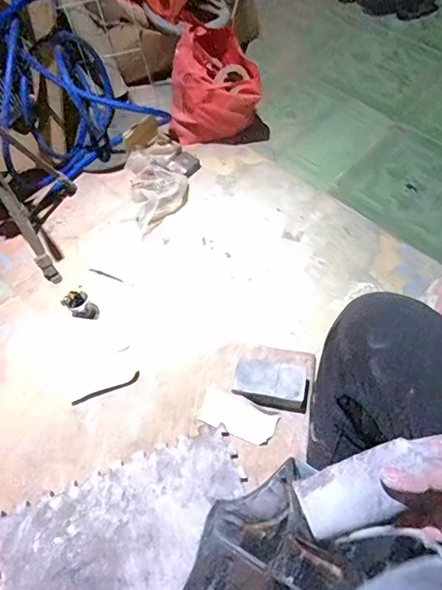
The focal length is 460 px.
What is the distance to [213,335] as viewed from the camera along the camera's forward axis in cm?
108.8

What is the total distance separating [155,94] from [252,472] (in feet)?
4.200

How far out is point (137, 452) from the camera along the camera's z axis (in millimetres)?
584

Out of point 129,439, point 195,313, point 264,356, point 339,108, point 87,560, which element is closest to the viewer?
point 87,560

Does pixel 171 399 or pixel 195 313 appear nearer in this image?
pixel 171 399

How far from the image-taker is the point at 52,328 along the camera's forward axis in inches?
35.82

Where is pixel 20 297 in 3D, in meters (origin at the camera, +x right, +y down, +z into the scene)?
(-0.517, 0.006, 1.190)

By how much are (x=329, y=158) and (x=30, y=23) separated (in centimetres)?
88.5

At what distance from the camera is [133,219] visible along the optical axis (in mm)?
1261

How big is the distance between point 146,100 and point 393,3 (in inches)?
38.25

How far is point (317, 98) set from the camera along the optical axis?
1470 millimetres

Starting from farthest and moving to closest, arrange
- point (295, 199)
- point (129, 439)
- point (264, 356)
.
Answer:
point (295, 199), point (264, 356), point (129, 439)

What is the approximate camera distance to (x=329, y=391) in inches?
19.92

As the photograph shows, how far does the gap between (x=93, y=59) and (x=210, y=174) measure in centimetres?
50.4

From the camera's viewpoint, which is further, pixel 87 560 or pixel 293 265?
pixel 293 265

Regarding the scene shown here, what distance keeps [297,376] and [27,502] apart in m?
0.370

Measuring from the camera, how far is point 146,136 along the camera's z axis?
1.333 metres

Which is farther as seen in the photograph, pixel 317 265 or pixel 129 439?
pixel 317 265

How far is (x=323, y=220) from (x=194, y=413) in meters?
0.807

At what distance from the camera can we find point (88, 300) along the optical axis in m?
1.144

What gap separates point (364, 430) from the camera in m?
0.480

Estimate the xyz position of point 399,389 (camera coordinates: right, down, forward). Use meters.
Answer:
(0.165, 0.088, 0.427)

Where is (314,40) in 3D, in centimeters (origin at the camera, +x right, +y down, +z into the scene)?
(34.4, -94.0, 169.7)
